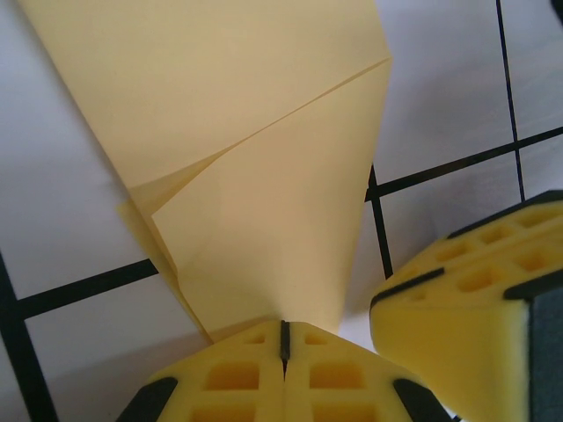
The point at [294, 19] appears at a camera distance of 99 millimeters.
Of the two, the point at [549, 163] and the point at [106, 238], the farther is the point at [549, 163].
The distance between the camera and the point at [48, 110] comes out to 69 millimeters.
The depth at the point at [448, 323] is 78 millimeters.
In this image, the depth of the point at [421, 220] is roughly 128 millimeters.
